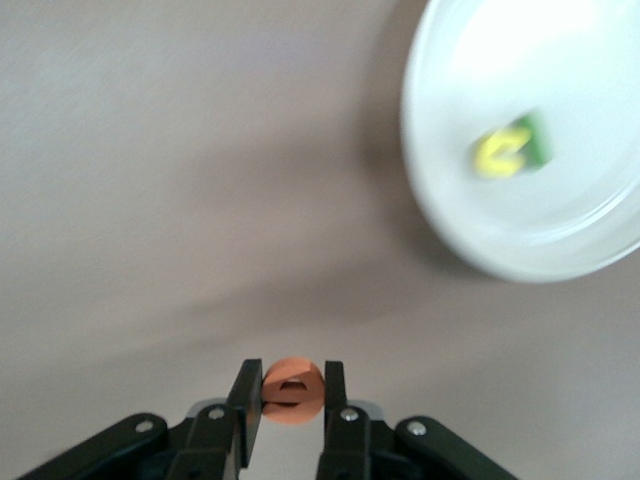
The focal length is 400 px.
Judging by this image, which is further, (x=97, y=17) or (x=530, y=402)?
(x=530, y=402)

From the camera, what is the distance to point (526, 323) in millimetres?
268

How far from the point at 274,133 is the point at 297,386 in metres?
0.125

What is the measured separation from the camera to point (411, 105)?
0.186 m

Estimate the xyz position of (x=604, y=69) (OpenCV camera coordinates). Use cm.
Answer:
(15.9, -9.6, 22.0)

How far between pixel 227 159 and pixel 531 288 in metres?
0.209

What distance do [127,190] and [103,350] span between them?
0.307 ft

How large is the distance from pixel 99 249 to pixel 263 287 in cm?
8.9

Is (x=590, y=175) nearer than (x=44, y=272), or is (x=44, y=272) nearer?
(x=44, y=272)

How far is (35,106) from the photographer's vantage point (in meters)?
0.184

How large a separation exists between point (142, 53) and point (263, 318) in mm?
152

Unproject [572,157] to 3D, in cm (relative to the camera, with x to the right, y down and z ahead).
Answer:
(15.0, -4.9, 23.3)

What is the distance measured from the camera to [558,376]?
28.6cm

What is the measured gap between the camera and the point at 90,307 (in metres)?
0.215

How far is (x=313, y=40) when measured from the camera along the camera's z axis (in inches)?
7.70

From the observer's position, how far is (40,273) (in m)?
0.206

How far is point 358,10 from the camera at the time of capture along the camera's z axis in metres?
0.195

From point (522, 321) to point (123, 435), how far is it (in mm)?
249

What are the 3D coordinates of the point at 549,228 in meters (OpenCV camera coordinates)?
(0.141, -0.007, 0.241)

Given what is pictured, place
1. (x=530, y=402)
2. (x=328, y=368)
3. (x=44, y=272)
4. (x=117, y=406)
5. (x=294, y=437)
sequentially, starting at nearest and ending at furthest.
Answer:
(x=328, y=368) < (x=44, y=272) < (x=117, y=406) < (x=294, y=437) < (x=530, y=402)

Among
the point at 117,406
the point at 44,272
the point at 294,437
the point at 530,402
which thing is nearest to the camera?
the point at 44,272

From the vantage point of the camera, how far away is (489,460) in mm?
97

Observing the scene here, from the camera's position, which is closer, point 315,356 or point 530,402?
point 315,356
